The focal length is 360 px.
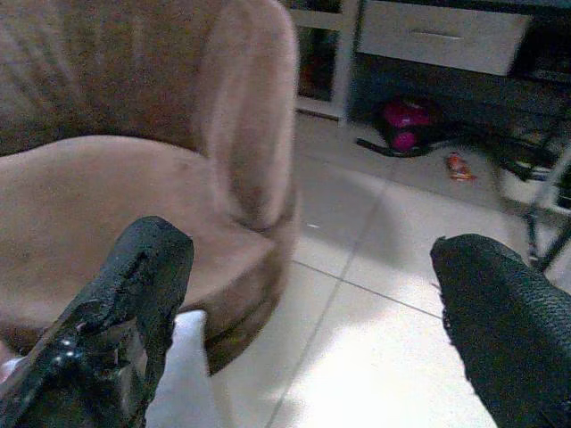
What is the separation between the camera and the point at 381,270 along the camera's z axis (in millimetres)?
1078

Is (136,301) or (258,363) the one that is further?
(258,363)

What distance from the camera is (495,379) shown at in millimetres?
74

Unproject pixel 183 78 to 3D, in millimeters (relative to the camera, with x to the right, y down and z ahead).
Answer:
(-222, -290, 787)

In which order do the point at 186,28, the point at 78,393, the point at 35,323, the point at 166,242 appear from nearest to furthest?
1. the point at 78,393
2. the point at 166,242
3. the point at 35,323
4. the point at 186,28

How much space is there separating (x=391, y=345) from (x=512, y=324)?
91.4 cm

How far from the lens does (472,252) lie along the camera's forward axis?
8.4 cm

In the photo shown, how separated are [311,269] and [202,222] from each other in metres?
0.50

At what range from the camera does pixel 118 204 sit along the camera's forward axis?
67.5 centimetres

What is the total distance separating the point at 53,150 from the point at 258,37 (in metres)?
0.57

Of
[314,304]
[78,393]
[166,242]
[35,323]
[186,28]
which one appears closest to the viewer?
[78,393]

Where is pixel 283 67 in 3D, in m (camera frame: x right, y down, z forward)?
(-0.003, -0.236, 0.592)

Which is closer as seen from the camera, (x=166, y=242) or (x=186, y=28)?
(x=166, y=242)

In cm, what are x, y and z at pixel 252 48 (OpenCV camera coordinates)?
(-5.5, -27.9, 62.0)

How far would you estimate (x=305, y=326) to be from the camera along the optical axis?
93.9cm

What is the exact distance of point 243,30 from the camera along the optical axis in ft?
2.16

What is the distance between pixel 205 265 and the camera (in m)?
0.60

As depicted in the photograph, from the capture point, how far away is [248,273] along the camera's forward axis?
63.7 centimetres

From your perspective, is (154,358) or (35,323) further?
(35,323)

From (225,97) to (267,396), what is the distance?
25.33 inches

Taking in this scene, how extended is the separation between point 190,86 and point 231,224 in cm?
33.4

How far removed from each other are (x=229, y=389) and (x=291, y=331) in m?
0.20

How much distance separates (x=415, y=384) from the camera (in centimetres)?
82.5
